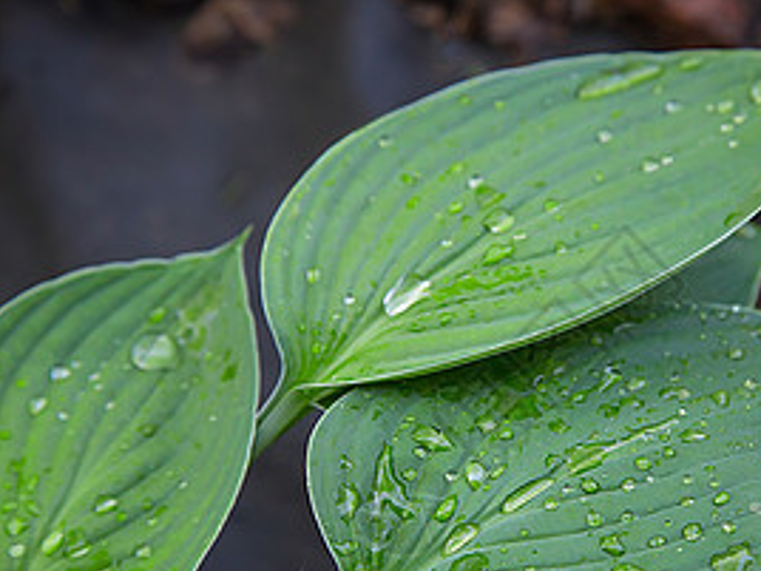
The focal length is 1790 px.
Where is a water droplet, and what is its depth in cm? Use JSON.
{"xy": [617, 80], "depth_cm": 44.6}
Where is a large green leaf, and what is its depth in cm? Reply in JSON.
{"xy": [606, 490], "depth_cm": 40.0}
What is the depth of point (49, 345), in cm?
42.7
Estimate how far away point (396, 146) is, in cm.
44.5
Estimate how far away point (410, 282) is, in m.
0.433
